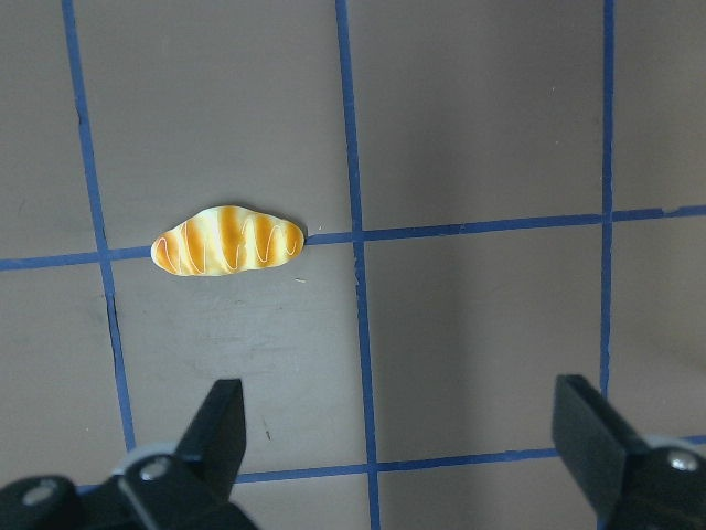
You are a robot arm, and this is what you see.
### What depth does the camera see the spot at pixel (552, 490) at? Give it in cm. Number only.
54.1

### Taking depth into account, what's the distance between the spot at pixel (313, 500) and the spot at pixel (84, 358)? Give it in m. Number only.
0.270

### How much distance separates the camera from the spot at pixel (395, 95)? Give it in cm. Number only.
47.0

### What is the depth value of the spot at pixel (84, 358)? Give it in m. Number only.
0.501

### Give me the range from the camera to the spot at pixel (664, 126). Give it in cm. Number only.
48.3

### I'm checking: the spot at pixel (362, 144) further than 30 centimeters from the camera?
Yes

